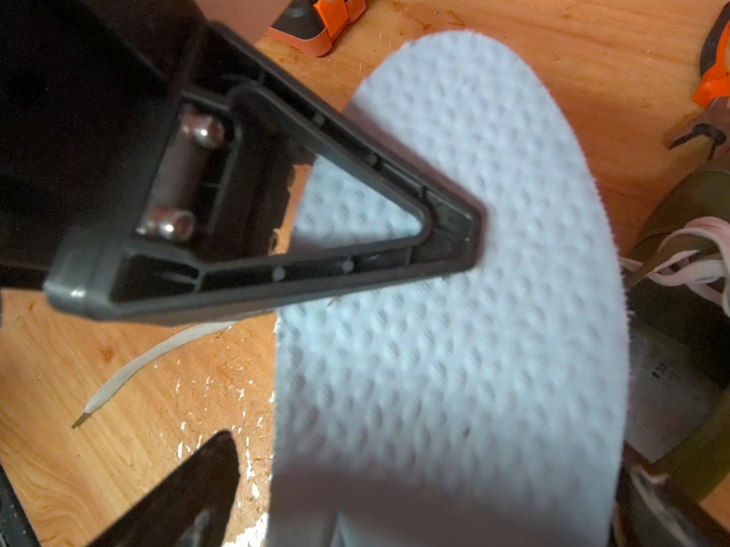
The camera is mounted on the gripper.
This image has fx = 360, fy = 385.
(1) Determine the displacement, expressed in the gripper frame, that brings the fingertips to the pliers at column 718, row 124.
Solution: Right 0.221 m / up 0.044 m / forward 0.211 m
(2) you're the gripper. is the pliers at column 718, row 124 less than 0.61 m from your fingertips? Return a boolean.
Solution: True
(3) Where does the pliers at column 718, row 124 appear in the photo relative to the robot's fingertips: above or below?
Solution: Above
